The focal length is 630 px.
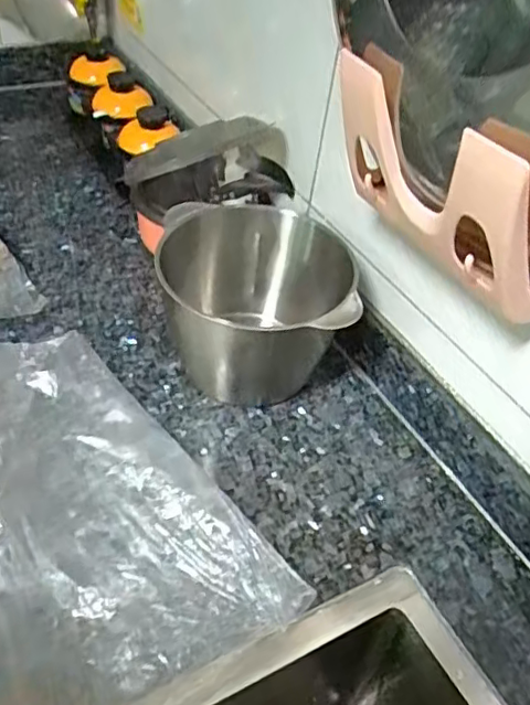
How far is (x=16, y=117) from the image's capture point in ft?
3.519

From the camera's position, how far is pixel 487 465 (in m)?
0.564

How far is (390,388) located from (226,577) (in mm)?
265

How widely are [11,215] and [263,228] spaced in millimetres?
378

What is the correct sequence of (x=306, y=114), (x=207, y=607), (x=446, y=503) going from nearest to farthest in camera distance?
(x=207, y=607) < (x=446, y=503) < (x=306, y=114)

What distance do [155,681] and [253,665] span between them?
0.244 feet

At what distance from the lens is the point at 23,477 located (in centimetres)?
53.7

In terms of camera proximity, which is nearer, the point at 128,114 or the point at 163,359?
the point at 163,359

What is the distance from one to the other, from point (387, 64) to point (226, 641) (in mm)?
420

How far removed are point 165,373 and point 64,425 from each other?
0.123 meters

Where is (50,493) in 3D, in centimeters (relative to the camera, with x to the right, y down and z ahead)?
(-18.5, 12.2, 53.7)

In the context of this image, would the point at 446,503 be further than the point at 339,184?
No

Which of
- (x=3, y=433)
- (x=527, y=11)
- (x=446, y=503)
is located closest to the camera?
(x=527, y=11)

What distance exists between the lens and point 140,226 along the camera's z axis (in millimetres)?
778

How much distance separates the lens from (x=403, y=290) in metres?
0.636

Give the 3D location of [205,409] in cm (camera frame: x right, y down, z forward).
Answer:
(-5.9, 5.7, 62.8)

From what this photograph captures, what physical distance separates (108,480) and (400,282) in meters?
0.338

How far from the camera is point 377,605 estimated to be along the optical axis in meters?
0.509

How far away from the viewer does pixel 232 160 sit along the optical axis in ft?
2.261

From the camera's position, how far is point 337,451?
1.998 feet

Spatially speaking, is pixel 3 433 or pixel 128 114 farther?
pixel 128 114

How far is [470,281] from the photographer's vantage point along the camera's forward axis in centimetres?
46.2

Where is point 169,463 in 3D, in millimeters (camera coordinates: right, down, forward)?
(-86, 100, 564)
